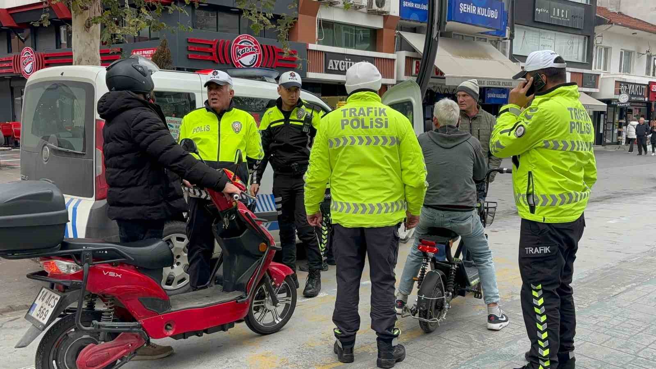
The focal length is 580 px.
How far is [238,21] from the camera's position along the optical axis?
17.5m

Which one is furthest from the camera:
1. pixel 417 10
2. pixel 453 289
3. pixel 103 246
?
pixel 417 10

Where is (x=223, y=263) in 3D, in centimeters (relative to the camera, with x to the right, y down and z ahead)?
(-78, 59, 432)

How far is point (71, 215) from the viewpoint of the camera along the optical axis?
4.98 meters

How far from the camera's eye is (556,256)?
3393mm

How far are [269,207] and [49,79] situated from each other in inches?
97.3

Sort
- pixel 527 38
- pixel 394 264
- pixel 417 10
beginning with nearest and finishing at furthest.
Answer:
pixel 394 264 → pixel 417 10 → pixel 527 38

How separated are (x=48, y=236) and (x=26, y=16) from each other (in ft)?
70.0

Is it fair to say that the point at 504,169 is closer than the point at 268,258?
No

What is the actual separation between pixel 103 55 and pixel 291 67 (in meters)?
5.53

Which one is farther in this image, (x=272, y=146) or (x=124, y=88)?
(x=272, y=146)

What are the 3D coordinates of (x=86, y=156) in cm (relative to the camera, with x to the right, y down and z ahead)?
(-208, -24, 500)

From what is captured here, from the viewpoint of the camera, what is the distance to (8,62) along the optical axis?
21812 mm

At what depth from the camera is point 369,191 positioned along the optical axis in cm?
376

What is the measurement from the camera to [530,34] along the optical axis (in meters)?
26.8

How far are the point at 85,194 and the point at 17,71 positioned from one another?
1938 centimetres

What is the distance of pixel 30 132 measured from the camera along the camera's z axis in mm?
5621

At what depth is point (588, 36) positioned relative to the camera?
29.7 meters

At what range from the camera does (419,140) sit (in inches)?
183

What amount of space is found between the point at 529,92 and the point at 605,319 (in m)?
2.37

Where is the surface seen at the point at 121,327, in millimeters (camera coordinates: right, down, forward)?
(-1202, 834, 3373)

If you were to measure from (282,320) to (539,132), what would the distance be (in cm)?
242

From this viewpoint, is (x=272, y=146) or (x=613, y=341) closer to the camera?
(x=613, y=341)
